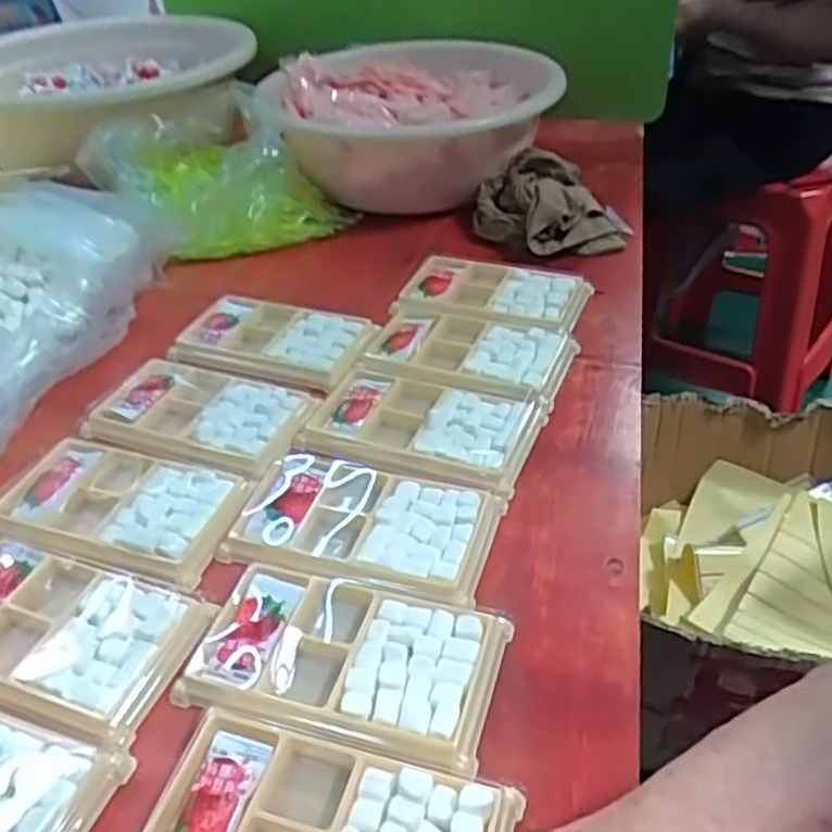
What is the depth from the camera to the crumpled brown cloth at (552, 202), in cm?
66.8
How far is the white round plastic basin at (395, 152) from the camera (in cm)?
73.3
